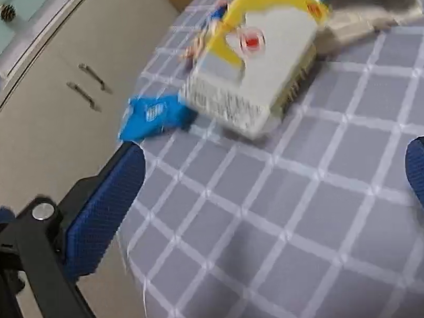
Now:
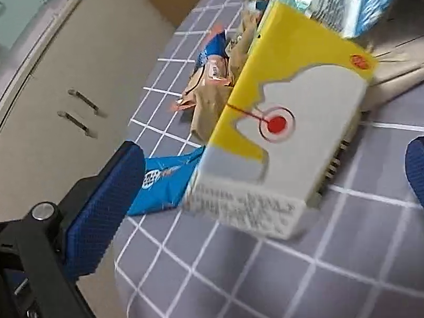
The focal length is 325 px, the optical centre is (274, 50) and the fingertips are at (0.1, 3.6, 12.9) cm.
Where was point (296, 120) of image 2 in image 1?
[266, 41]
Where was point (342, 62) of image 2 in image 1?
[302, 6]
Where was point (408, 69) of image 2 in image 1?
[356, 25]
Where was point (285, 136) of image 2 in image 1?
[257, 51]
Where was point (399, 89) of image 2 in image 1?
[347, 38]
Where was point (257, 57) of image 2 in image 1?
out of view
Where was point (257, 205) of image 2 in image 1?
[234, 103]
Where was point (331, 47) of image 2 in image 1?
out of view
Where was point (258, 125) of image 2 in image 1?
[240, 39]
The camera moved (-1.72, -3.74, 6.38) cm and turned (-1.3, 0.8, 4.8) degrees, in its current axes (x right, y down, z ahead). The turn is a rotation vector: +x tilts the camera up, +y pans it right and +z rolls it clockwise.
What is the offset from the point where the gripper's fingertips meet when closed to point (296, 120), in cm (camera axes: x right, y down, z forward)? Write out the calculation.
Match in image 1: (266, 41)
Lens distortion: small
Without the rotation = (266, 41) rotated by (1.3, -0.8, -4.8) degrees = (260, 35)
Parallax in y = 35 - 120 = -85 px
Pixels from centre = 35 - 50 = -15 px
Depth = (focal length · move down - pixels from centre · move ahead) / parallax = (325 · (-3.74) - (-15) · 6.38) / (-85) = (-1215.5 - (-95.7)) / (-85) = -1119.8 / (-85) = 13.2 cm
Right of the camera = (x - centre x) · depth / focal length = (296 - 274) · 13.2 / 325 = 0.9 cm
Down from the camera = (y - centre y) · depth / focal length = (120 - 50) · 13.2 / 325 = 2.8 cm
From the fingertips = (right, down, depth) - fingertips = (0.9, 2.8, 13.2) - (0.1, 3.6, 12.9) = (0.8, -0.8, 0.3) cm
Between the fingers? yes
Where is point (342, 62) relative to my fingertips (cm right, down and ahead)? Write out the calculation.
Match in image 1: (302, 6)
Lens distortion: small
Without the rotation = (302, 6) rotated by (1.3, -0.8, -4.8) degrees = (293, -3)
Parallax in y = -3 - 62 = -65 px
Pixels from centre = -3 - 50 = -53 px
Depth = (focal length · move down - pixels from centre · move ahead) / parallax = (325 · (-3.74) - (-53) · 6.38) / (-65) = (-1215.5 - (-338.14)) / (-65) = -877.36 / (-65) = 13.5 cm
Right of the camera = (x - centre x) · depth / focal length = (342 - 274) · 13.5 / 325 = 2.8 cm
Down from the camera = (y - centre y) · depth / focal length = (62 - 50) · 13.5 / 325 = 0.5 cm
From the fingertips = (right, down, depth) - fingertips = (2.8, 0.5, 13.5) - (0.1, 3.6, 12.9) = (2.7, -3.1, 0.6) cm
Between the fingers? no
